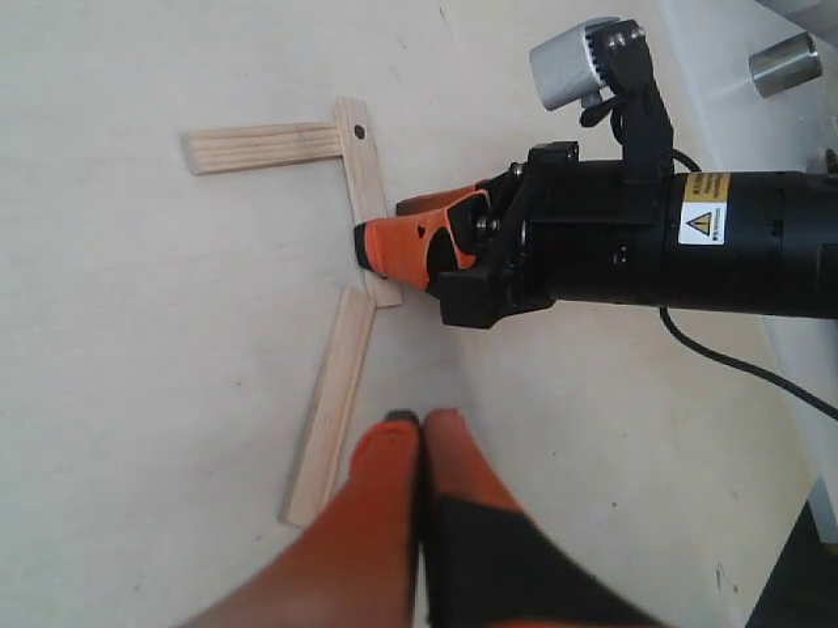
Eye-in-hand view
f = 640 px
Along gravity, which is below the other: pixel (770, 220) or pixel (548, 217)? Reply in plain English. Pixel (548, 217) is lower.
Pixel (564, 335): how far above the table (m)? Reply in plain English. Its height is 0.000m.
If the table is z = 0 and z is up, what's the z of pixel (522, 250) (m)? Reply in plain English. It's 0.104m up.
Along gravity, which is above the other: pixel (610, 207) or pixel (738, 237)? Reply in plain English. It's pixel (738, 237).
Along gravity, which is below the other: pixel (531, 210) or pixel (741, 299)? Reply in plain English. Pixel (531, 210) is lower.
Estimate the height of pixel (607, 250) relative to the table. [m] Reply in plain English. Its height is 0.129m.
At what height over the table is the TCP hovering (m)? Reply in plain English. The drop is 0.148m.
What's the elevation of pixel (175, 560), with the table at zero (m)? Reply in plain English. Its height is 0.000m.
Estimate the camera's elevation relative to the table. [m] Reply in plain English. It's 0.236m up.
